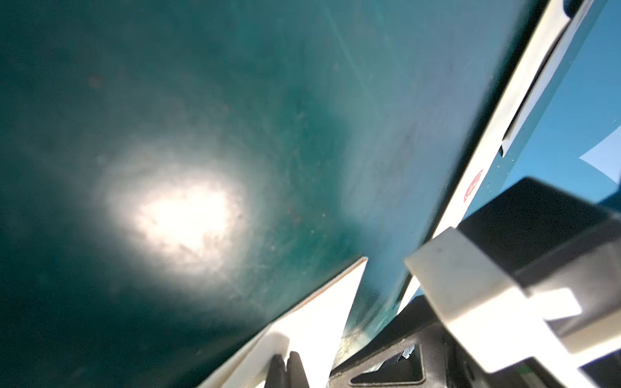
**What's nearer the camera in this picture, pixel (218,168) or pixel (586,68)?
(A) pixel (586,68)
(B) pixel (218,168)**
(B)

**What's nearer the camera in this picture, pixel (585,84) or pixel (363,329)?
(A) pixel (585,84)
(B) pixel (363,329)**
(B)

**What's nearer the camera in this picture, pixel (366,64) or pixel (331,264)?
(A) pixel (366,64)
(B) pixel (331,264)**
(A)

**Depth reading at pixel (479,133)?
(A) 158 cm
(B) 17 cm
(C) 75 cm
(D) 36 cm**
(B)

